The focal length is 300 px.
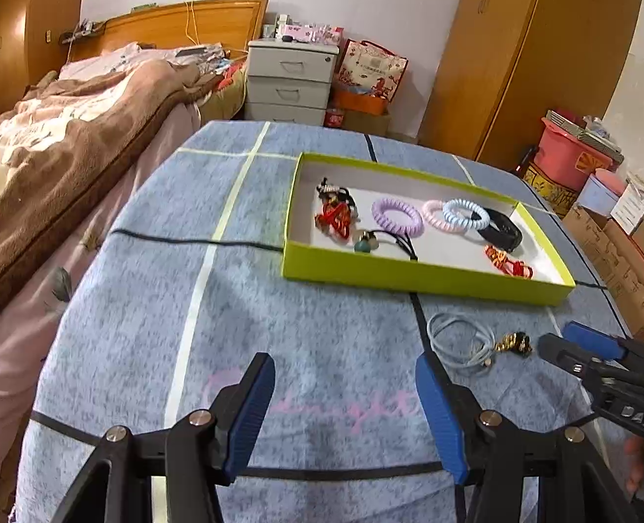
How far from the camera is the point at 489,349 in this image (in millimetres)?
188

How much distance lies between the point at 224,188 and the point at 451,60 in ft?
5.33

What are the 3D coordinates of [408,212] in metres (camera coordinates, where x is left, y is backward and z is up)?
(-0.087, -0.297, 0.051)

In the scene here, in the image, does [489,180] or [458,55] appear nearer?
[489,180]

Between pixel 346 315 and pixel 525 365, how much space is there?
0.492 feet

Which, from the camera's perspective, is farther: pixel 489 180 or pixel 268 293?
pixel 489 180

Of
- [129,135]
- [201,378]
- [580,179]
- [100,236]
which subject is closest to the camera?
[201,378]

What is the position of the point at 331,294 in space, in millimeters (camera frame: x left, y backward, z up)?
(-7, -212, -23)

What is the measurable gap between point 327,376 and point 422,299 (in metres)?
0.10

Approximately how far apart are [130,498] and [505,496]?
8.6 cm

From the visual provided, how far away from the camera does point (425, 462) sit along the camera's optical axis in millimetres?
131

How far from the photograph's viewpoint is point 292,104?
127.6 cm

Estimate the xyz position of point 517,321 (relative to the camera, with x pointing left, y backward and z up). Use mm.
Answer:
(-171, -221, -50)

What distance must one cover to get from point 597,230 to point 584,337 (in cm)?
66.1

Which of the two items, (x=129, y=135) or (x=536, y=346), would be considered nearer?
(x=536, y=346)

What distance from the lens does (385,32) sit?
1350 mm

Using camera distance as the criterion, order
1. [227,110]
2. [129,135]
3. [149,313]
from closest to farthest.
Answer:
[149,313] < [129,135] < [227,110]

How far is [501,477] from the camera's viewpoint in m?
0.05

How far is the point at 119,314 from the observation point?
0.17 m

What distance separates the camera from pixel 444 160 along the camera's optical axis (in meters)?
0.44

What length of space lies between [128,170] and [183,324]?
0.51 meters

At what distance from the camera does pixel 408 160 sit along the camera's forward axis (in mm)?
408

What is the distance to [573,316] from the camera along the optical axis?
23.6cm
